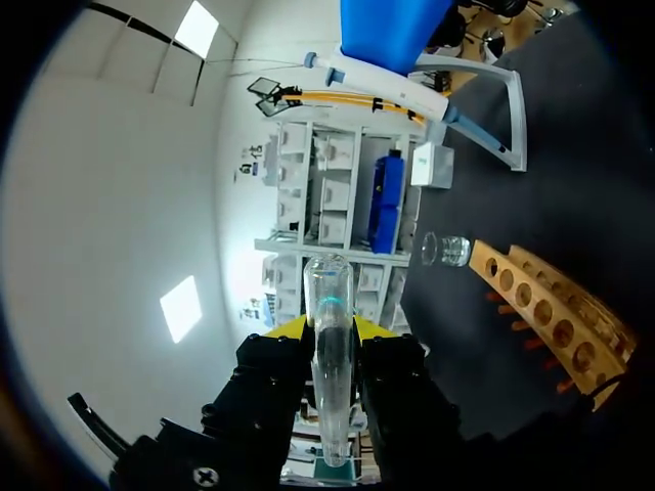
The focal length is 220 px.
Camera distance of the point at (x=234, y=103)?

2.08 meters

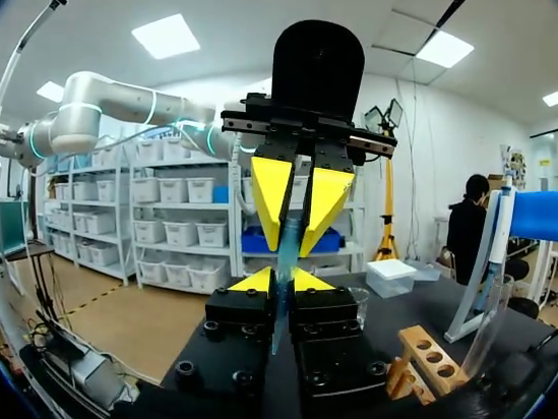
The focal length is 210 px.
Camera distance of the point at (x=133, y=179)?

1.83 meters

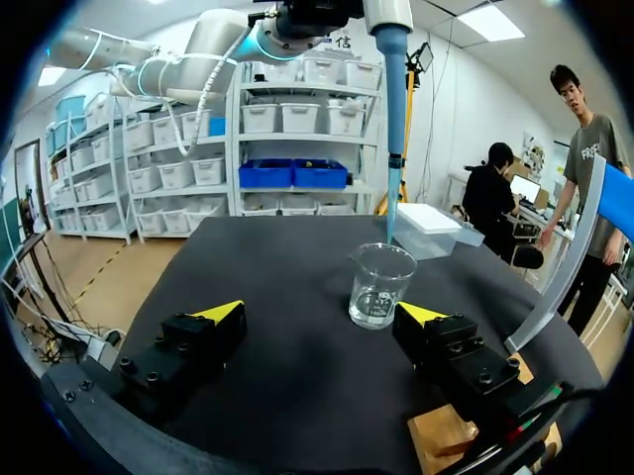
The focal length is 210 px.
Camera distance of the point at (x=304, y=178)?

1.55 meters

